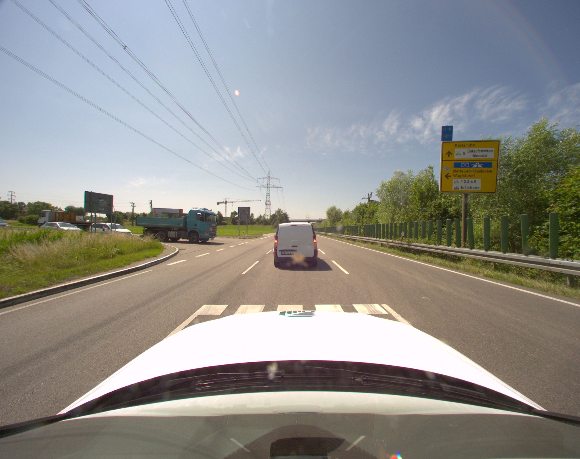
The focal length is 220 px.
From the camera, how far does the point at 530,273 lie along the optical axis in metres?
6.38

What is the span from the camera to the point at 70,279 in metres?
6.08

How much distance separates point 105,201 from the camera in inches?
709

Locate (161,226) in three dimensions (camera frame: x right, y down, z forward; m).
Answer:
(-13.14, -0.22, 21.46)

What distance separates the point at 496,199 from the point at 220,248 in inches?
709

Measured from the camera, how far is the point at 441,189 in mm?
10650

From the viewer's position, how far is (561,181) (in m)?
7.67

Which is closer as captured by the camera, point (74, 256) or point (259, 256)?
point (74, 256)

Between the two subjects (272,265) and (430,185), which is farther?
(430,185)

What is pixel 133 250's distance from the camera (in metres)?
12.1

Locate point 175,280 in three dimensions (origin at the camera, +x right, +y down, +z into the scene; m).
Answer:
(-3.61, 1.55, 6.60)

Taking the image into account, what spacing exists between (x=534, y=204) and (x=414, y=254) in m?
5.48

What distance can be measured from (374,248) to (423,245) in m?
5.49

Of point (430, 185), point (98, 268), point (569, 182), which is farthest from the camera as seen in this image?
point (430, 185)

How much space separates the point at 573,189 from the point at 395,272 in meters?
6.66

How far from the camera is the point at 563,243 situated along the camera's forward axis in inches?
231

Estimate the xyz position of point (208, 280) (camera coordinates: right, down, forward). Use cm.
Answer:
(-255, 151, 643)

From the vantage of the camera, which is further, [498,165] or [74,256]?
[498,165]

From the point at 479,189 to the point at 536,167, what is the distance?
243 centimetres

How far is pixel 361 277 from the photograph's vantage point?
22.1 feet

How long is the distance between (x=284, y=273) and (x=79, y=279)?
5.98m

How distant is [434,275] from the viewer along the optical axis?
274 inches

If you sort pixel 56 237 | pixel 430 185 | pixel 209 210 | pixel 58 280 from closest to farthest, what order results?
pixel 58 280 → pixel 56 237 → pixel 430 185 → pixel 209 210
